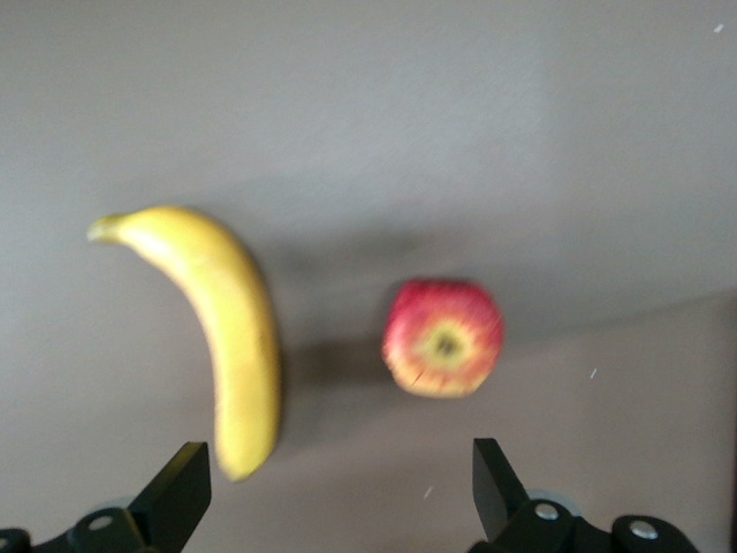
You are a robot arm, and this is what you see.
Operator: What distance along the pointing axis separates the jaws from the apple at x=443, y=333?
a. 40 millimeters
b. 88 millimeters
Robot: b
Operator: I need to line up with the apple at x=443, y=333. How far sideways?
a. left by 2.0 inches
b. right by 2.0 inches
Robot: b
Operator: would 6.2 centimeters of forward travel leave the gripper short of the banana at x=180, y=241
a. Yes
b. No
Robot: a
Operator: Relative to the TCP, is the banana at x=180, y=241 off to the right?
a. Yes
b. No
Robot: b
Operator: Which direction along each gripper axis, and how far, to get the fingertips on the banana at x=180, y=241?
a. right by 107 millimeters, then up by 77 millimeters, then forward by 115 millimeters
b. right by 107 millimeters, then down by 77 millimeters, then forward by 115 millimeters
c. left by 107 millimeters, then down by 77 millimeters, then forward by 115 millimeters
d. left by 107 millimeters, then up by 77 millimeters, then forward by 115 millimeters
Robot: d
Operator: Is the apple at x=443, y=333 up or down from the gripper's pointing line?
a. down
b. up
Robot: b
